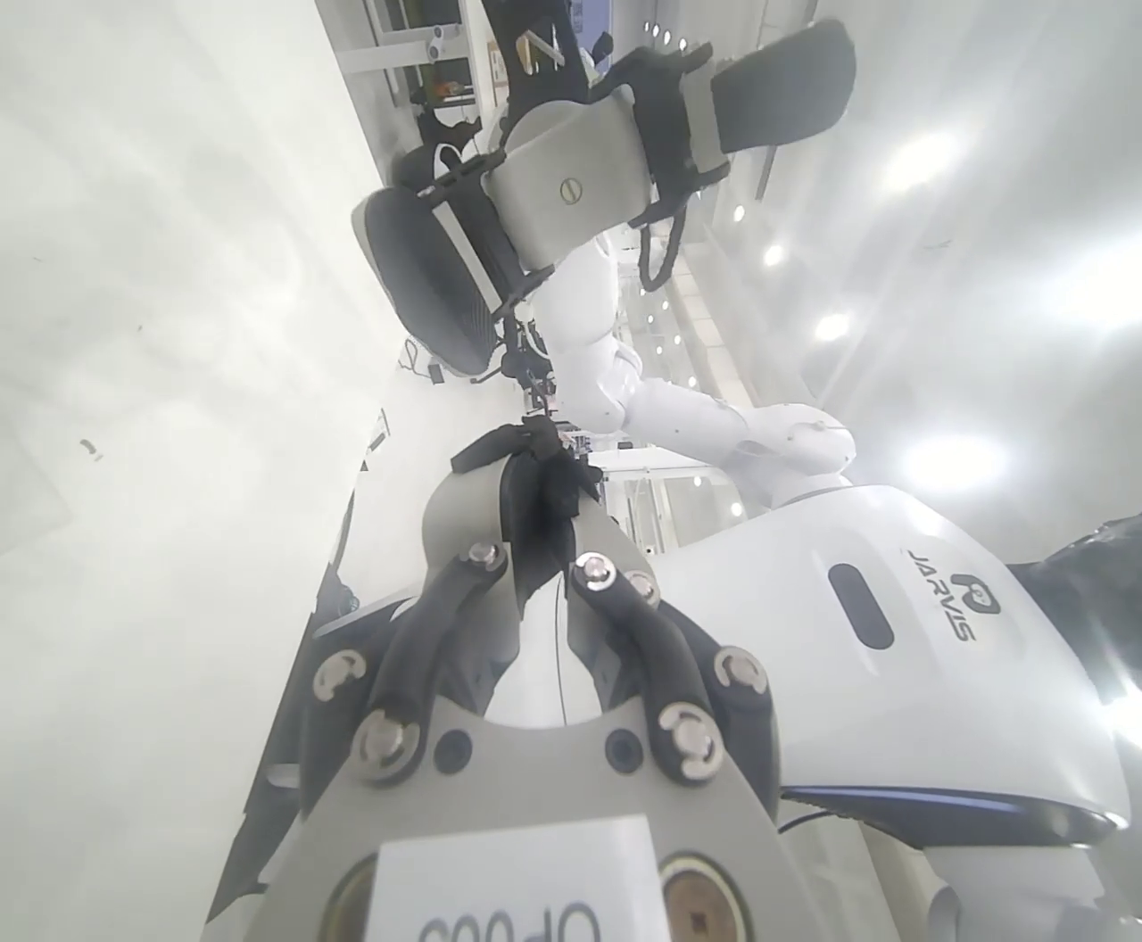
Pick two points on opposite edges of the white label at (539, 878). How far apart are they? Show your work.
Real span ≈ 3.2 cm
Edges: (376, 878), (657, 878)
Span in pixels = 657 - 376 = 281 px
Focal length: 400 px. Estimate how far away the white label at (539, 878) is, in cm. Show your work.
Depth = focal length · real span / span in pixels = 400 · 3.2 / 281 = 4.6 cm
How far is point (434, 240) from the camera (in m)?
0.136
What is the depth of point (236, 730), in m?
0.278
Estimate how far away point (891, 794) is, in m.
0.296
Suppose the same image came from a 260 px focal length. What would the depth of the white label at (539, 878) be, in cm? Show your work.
Depth = focal length · real span / span in pixels = 260 · 3.2 / 281 = 3.0 cm
